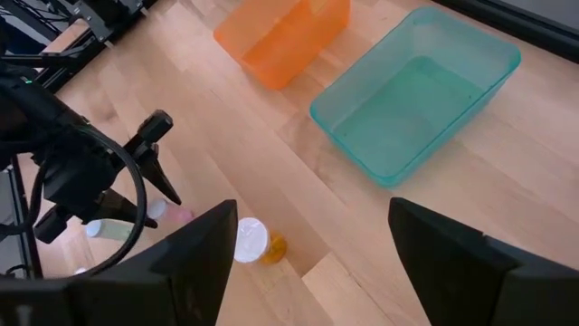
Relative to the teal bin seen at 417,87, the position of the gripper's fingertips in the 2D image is lower.
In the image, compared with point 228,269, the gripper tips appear higher.
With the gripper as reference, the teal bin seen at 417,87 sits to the right.
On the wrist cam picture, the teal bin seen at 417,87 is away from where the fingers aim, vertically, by 14 millimeters up.
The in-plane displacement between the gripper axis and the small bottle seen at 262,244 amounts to 37 millimeters left and 124 millimeters down.
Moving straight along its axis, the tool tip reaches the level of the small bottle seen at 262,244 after 151 millimeters.
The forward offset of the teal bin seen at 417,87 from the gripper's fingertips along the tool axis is 288 millimeters.
